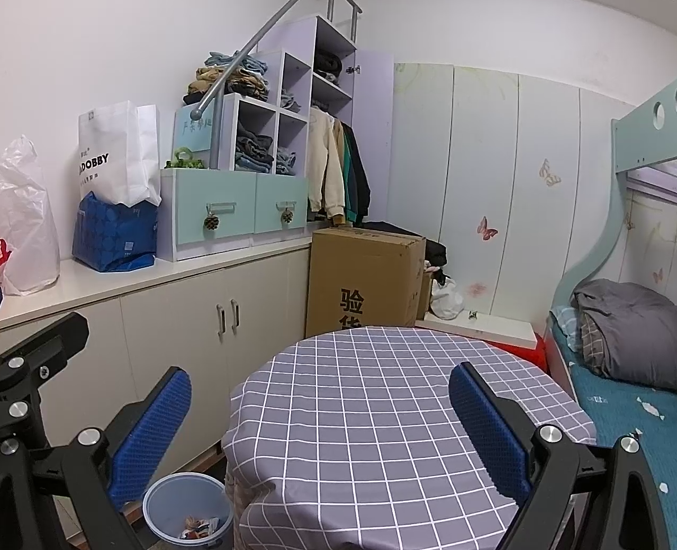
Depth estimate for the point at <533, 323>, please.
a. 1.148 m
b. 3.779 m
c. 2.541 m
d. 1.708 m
d

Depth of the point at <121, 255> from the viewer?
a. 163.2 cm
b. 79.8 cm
b

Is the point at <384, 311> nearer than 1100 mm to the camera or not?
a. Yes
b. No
b

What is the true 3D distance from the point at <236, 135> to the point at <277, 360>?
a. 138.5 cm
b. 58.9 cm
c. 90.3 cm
c

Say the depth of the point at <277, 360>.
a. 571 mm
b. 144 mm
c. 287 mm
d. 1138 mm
a

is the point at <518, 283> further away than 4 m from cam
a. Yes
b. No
b

